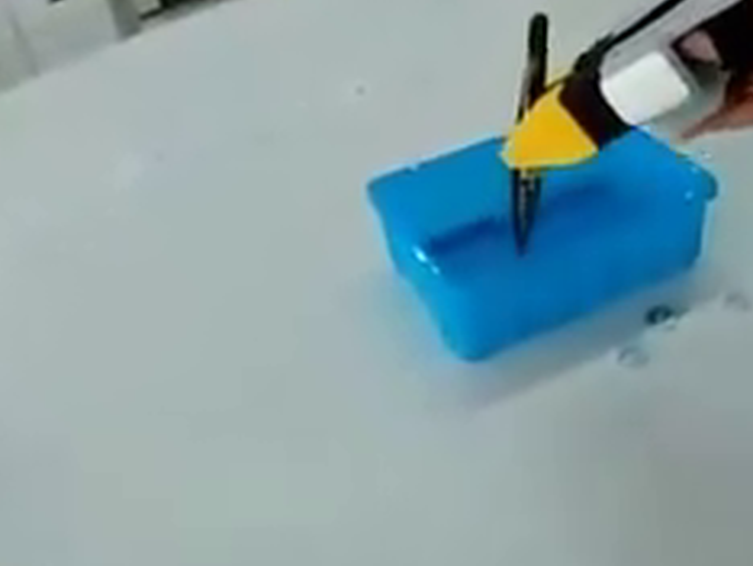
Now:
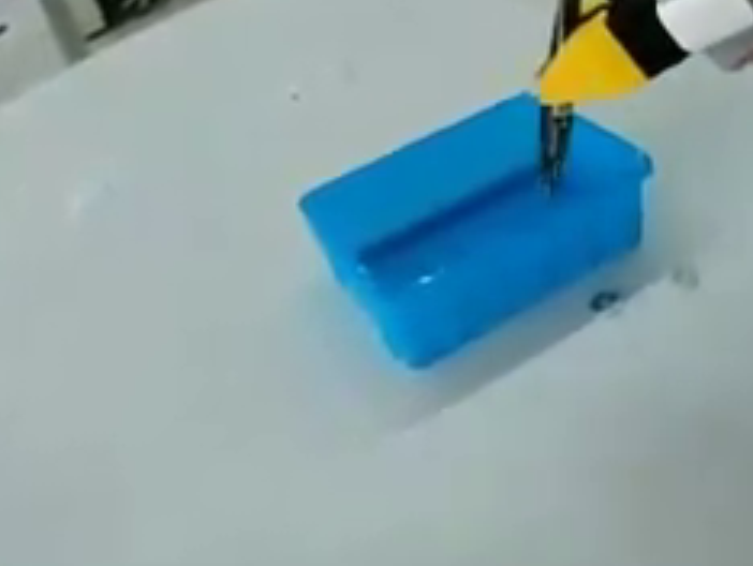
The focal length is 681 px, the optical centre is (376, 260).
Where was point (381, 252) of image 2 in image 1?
[445, 243]
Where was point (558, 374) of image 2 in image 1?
[609, 381]
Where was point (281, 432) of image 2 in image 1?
[327, 411]
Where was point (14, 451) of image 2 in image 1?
[45, 404]
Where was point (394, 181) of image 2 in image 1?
[461, 177]
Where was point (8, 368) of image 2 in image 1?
[46, 321]
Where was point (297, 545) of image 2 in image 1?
[335, 523]
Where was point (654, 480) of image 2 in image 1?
[696, 492]
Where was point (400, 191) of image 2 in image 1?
[466, 188]
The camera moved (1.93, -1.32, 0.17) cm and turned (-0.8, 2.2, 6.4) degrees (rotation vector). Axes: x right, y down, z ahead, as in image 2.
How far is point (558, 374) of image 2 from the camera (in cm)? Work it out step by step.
Match in image 1: (609, 381)
Lens distortion: too large to triangulate
Estimated depth ≈ 32.1 cm
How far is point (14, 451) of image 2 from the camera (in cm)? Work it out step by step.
Match in image 1: (45, 404)
Lens distortion: too large to triangulate
Estimated depth ≈ 37.7 cm
